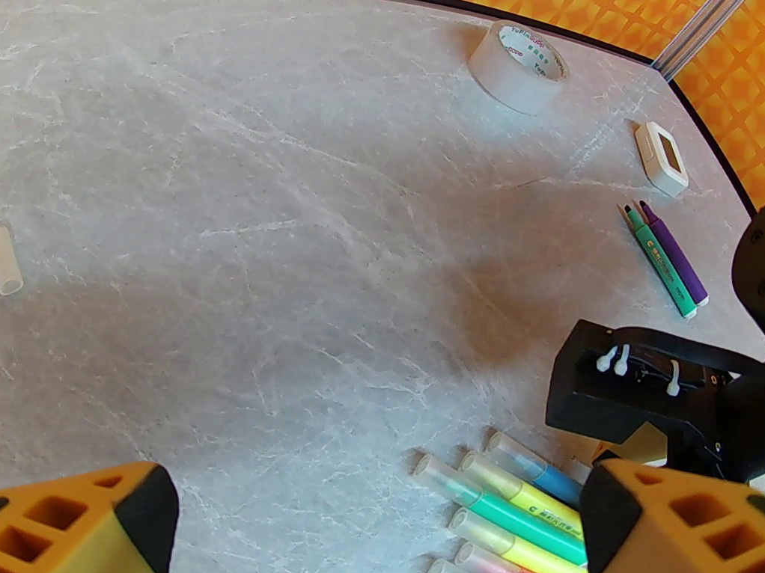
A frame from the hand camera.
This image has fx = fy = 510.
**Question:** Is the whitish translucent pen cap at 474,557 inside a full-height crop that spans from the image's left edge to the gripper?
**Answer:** No.

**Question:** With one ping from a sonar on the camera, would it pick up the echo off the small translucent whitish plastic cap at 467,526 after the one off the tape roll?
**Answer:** No.

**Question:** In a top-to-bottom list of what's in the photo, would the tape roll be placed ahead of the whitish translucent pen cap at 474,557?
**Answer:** Yes.

